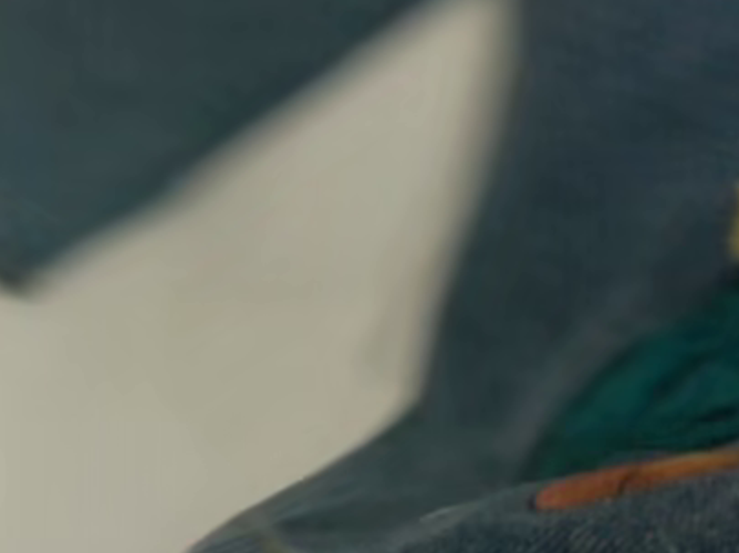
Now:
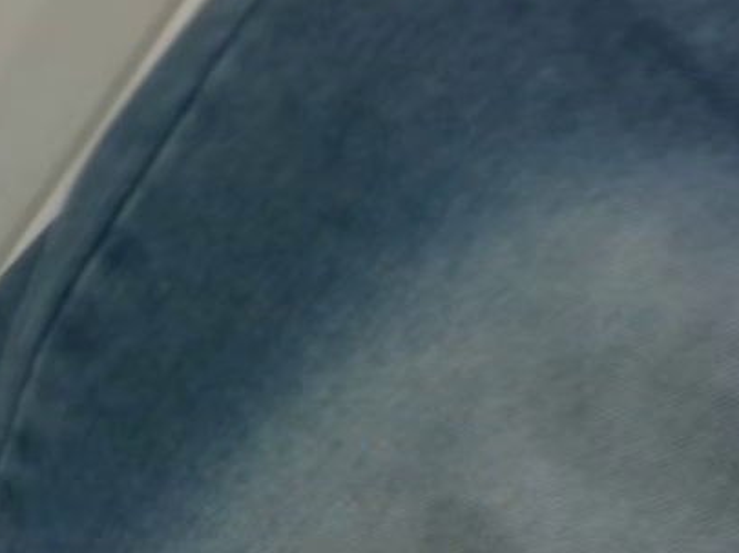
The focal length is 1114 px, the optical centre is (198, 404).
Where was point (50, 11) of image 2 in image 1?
out of view
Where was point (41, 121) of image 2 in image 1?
out of view
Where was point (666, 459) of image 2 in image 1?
out of view
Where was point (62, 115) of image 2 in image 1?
out of view
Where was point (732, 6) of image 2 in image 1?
out of view
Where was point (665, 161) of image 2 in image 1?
out of view
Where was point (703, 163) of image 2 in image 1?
out of view
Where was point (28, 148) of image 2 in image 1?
out of view
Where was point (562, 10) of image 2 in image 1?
out of view
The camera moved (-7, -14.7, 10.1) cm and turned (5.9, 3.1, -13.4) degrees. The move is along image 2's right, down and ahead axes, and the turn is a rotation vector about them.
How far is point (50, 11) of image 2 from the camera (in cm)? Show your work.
In image 1: out of view, so can't triangulate
Depth ≈ 28.6 cm
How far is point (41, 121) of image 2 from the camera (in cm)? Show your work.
In image 1: out of view, so can't triangulate
Depth ≈ 29.0 cm
